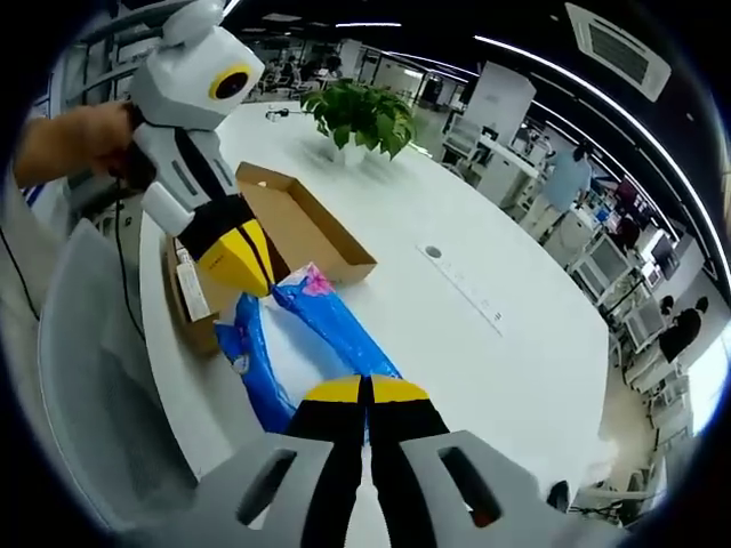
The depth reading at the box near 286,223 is 15.8 inches.
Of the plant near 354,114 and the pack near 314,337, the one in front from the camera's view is the pack.
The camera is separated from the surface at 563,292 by 24.4 inches.
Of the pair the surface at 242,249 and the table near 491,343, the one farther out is the table near 491,343.
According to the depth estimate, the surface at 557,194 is 71.8 inches from the camera.
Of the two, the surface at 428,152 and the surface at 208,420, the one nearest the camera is the surface at 208,420.
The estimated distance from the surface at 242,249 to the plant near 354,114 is 25.0 inches.
